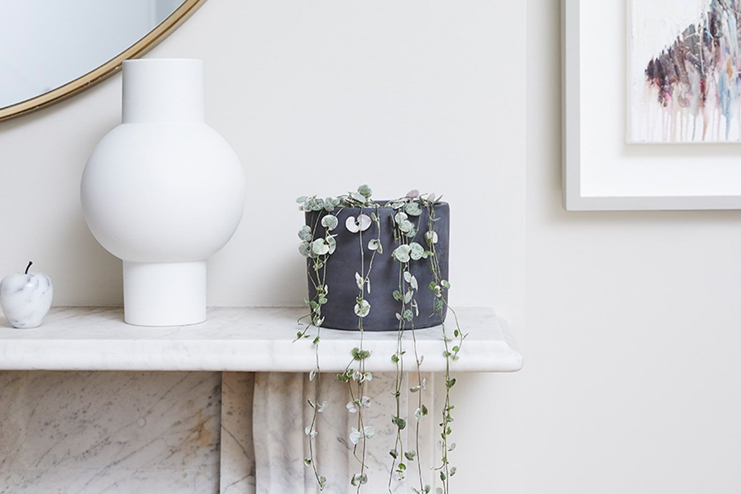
Input: Find the distance between the white vase at x=162, y=192 and the camera. [feet]
Output: About 4.6 ft from the camera.
Input: Please determine how far apart the white vase at x=162, y=192 and the vase base at x=164, y=293 are. [feet]
Output: The distance is about 0.5 ft.
Input: In the actual world, the black plant pot at x=379, y=272 is how far from pixel x=70, y=228? [feet]
Output: Just about 1.7 ft.
Input: The vase base at x=164, y=293 or pixel x=575, y=211: which one is nearer the camera?
Output: Should be the vase base at x=164, y=293.
Input: Out of the black plant pot at x=379, y=272 and pixel x=70, y=228, which one is the farther away?
Output: Pixel x=70, y=228 lies farther out.
Input: Pixel x=672, y=70 vs the vase neck at x=162, y=90, which is nearer the lens?
Output: The vase neck at x=162, y=90, I think.
